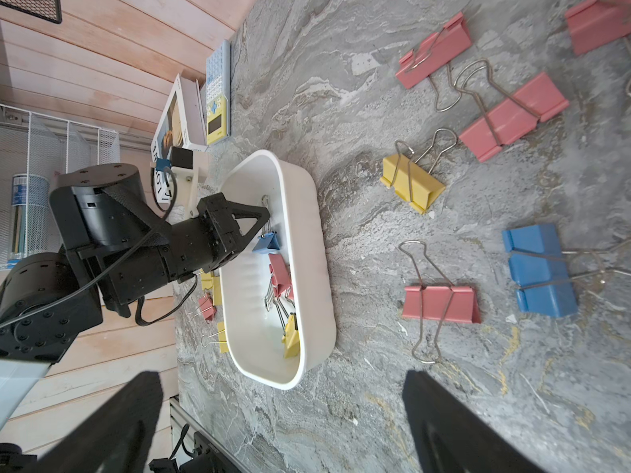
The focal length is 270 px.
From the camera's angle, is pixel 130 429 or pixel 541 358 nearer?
pixel 130 429

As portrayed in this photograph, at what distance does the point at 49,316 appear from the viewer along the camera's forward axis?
0.633 ft

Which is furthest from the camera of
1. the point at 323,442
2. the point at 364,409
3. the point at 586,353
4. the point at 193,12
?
the point at 193,12

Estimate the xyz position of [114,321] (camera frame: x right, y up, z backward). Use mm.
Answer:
(-544, -214, -662)

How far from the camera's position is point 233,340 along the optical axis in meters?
0.357

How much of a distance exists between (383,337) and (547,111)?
201 millimetres

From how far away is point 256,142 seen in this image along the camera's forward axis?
1.371 feet

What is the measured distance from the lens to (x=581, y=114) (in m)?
0.179

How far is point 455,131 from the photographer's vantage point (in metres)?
0.225

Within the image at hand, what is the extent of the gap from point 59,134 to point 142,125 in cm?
20.0

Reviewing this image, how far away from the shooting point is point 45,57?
1.533 feet

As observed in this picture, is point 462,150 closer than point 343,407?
Yes

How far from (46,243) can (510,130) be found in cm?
83.0

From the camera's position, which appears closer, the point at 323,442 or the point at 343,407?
the point at 343,407

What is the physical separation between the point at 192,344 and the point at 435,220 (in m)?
0.608

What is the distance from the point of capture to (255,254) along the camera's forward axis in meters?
0.397

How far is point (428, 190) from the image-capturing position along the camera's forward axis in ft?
0.721

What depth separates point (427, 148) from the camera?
238 mm

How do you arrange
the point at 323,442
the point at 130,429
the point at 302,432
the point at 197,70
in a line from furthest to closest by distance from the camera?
the point at 197,70, the point at 302,432, the point at 323,442, the point at 130,429

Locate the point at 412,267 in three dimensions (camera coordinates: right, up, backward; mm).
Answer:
(84, -26, -250)

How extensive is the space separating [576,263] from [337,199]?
0.623 ft

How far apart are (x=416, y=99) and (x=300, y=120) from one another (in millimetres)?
150

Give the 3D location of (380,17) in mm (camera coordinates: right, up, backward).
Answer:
(61, 199, -266)
